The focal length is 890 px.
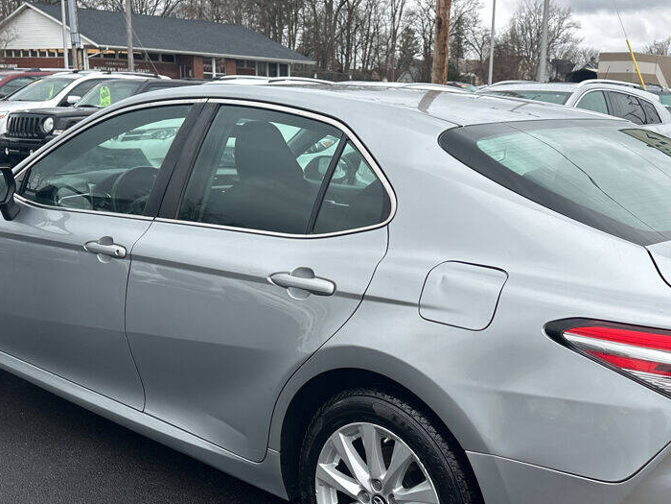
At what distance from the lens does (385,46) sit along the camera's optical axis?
67340 millimetres

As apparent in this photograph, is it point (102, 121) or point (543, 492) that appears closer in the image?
point (543, 492)

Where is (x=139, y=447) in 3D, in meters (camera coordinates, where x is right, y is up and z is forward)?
(-0.87, -0.88, 3.98)

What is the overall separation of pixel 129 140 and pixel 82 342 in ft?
2.82

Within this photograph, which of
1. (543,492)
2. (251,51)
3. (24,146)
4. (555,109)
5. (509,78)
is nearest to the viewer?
(543,492)

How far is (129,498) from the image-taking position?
3.50m

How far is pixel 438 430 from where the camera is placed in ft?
7.98

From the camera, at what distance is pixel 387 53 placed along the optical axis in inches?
2662

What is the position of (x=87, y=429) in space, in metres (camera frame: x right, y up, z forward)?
(-1.15, -0.83, 4.16)

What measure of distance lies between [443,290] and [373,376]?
1.19 ft

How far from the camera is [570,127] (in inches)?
124

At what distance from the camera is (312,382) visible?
2776mm

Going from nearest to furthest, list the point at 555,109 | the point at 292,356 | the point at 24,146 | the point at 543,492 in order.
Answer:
1. the point at 543,492
2. the point at 292,356
3. the point at 555,109
4. the point at 24,146

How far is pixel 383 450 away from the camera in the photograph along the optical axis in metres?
2.61

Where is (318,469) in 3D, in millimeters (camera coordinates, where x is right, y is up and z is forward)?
(-53, -694, 2804)

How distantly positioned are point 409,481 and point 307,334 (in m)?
0.55

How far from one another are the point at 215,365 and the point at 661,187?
162 cm

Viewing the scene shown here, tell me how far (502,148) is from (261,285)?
89cm

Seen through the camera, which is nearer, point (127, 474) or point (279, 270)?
point (279, 270)

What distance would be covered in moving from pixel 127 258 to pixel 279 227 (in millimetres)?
745

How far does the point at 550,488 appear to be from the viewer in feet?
7.15

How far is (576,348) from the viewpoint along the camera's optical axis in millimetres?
2141
